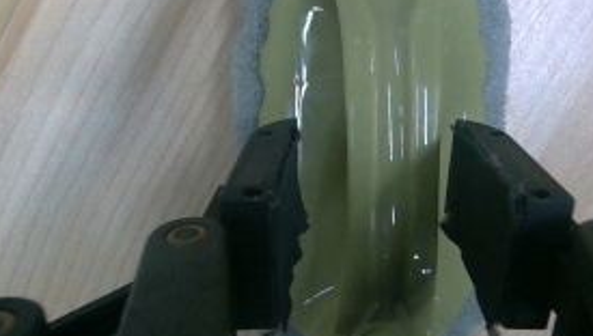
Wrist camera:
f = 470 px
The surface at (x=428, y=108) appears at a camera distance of 92 millimeters.
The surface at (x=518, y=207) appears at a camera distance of 73 millimeters.
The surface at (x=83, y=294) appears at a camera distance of 167 millimeters.
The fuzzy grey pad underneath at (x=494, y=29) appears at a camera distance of 115 millimeters.
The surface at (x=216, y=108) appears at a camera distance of 155 millimeters.
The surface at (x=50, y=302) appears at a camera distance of 168 millimeters.
